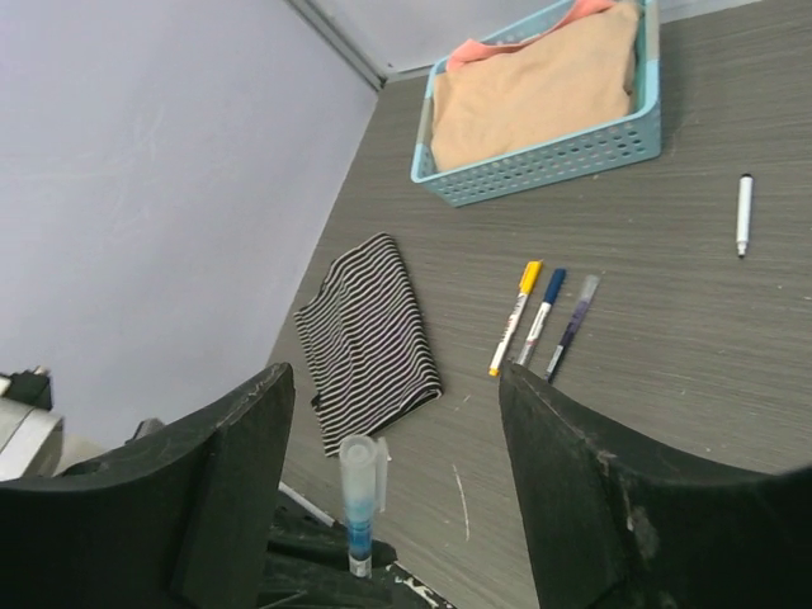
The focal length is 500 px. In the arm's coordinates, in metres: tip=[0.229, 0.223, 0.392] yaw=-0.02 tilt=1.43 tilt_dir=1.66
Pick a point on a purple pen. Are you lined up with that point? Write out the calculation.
Purple pen: pixel (590, 284)
Going straight down, the gripper lands at: (670, 511)
Gap right in the picture ~ -0.021 m
Gap up in the picture ~ 0.227 m
Picture right, in the arm's axes = (cos(yaw), sin(yaw)) = (cos(-0.02), sin(-0.02)) = (1.000, -0.020)
Picture up, in the arm's axes = (-sin(yaw), cos(yaw)) = (0.020, 1.000)
Move = gap right * picture right + gap up * picture up = -0.021 * (1.000, -0.020) + 0.227 * (0.020, 1.000) = (-0.016, 0.227) m
Goal = tip + move = (0.229, 0.223) + (-0.016, 0.227) = (0.213, 0.450) m
Length of the move = sqrt((-0.016)**2 + 0.227**2) = 0.228 m
Lined up (within 0.02 m)? 0.228 >= 0.02, so no
